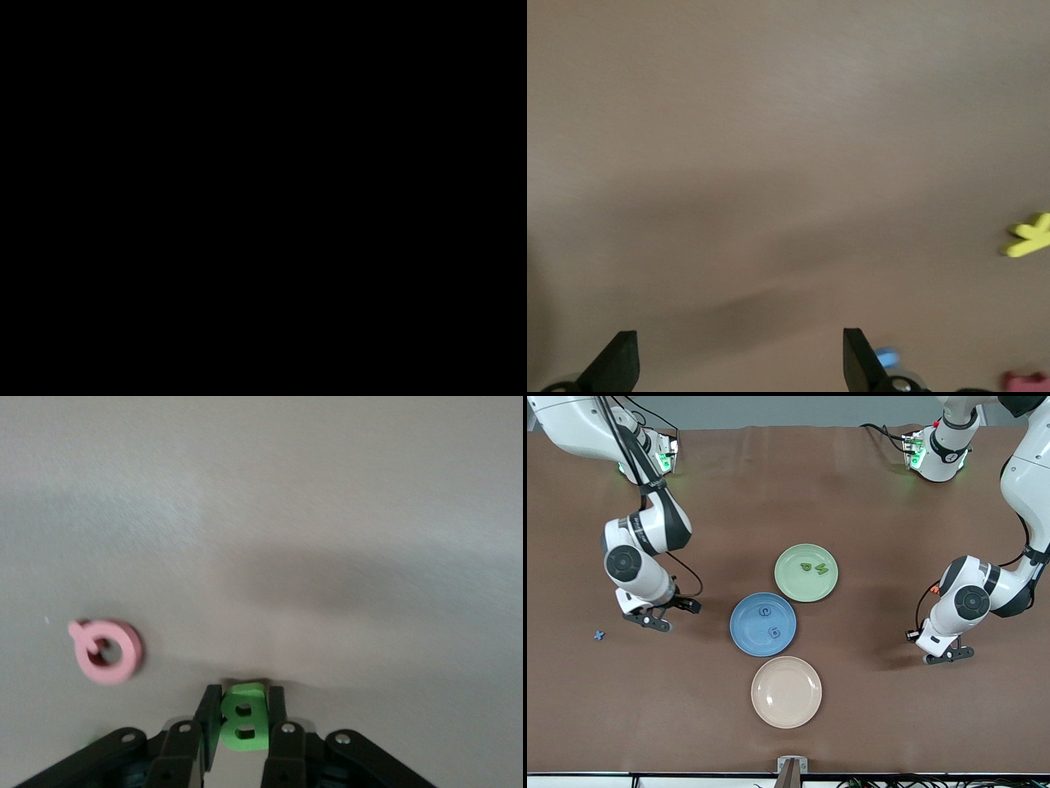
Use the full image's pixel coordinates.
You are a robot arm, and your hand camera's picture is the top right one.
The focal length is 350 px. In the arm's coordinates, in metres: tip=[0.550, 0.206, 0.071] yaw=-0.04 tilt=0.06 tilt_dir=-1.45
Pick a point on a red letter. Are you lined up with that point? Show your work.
Red letter: pixel (1025, 382)
Going straight down, the gripper lands at: (745, 278)
Error right in the picture ≈ 0.205 m
Error up in the picture ≈ -0.086 m
Picture right, in the arm's axes = (cos(yaw), sin(yaw)) = (cos(-0.04), sin(-0.04)) = (0.999, -0.040)
Picture up, in the arm's axes = (-sin(yaw), cos(yaw)) = (0.040, 0.999)
Move = error right * picture right + error up * picture up = 0.205 * (0.999, -0.040) + (-0.086) * (0.040, 0.999) = (0.201, -0.094) m
Goal = tip + move = (0.550, 0.206) + (0.201, -0.094) = (0.751, 0.112) m
Distance to move = sqrt(0.201^2 + (-0.094)^2) = 0.222 m
Lined up (within 0.02 m)? 0.222 >= 0.02, so no
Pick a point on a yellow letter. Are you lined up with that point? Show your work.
Yellow letter: pixel (1029, 236)
Going straight down, the gripper lands at: (745, 278)
Error right in the picture ≈ 0.193 m
Error up in the picture ≈ 0.026 m
Picture right, in the arm's axes = (cos(yaw), sin(yaw)) = (cos(-0.04), sin(-0.04)) = (0.999, -0.040)
Picture up, in the arm's axes = (-sin(yaw), cos(yaw)) = (0.040, 0.999)
Move = error right * picture right + error up * picture up = 0.193 * (0.999, -0.040) + 0.026 * (0.040, 0.999) = (0.194, 0.018) m
Goal = tip + move = (0.550, 0.206) + (0.194, 0.018) = (0.744, 0.224) m
Distance to move = sqrt(0.194^2 + 0.018^2) = 0.195 m
Lined up (within 0.02 m)? 0.195 >= 0.02, so no
